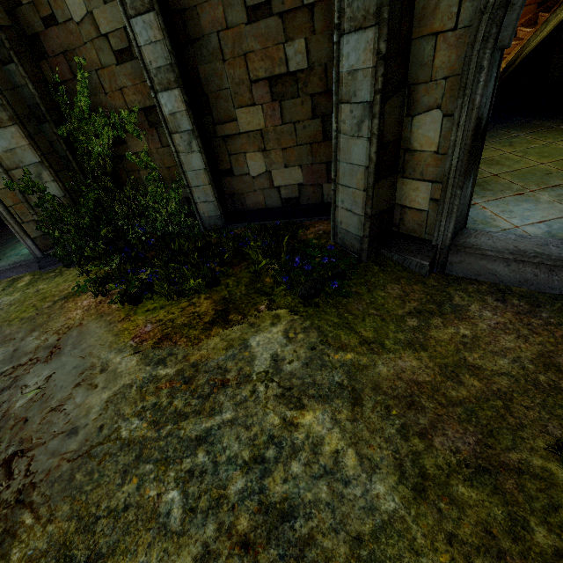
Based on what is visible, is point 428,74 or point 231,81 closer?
point 428,74

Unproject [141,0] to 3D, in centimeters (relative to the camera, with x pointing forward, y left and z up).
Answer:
(492, 245, 491)

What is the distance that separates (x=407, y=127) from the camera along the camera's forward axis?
4.20 meters

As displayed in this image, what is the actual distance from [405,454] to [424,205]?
3.60 m

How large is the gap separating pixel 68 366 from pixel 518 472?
19.0 ft

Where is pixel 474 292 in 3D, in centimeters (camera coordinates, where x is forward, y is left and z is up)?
(439, -301, -17)

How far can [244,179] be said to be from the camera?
270 inches

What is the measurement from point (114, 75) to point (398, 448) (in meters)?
8.61

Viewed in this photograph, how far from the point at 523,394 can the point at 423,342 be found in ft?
3.58

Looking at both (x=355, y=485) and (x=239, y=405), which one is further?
(x=239, y=405)

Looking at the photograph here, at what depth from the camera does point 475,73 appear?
331 centimetres

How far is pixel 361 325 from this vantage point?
4020 mm

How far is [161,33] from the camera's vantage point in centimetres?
514

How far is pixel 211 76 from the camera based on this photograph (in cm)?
580

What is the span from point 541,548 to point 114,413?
4337 mm

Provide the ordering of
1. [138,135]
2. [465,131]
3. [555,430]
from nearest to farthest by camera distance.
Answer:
[555,430], [465,131], [138,135]

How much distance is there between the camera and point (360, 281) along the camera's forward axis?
470 centimetres

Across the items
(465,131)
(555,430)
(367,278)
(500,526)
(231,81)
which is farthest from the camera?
(231,81)

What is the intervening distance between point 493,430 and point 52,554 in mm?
4290

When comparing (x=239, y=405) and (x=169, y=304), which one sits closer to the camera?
(x=239, y=405)

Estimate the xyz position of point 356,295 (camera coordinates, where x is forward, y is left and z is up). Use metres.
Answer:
(4.48, -1.20, -0.22)

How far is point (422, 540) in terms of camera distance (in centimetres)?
226

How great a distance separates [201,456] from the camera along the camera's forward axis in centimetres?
296
